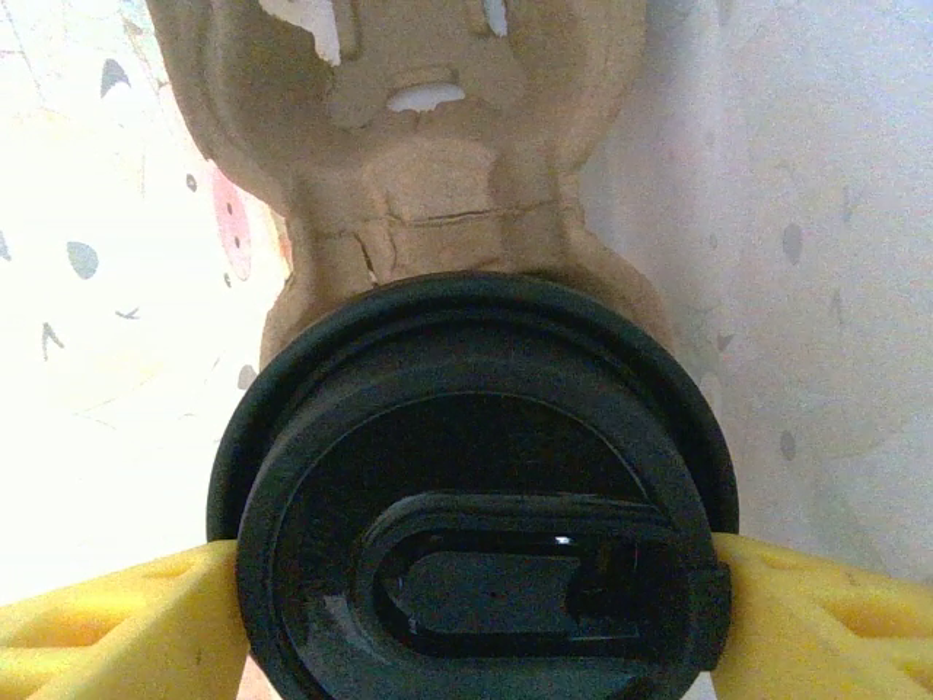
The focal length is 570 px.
The gripper tips — how far from the takeout coffee at pixel (475, 496)?
My estimate: 2.4 cm.
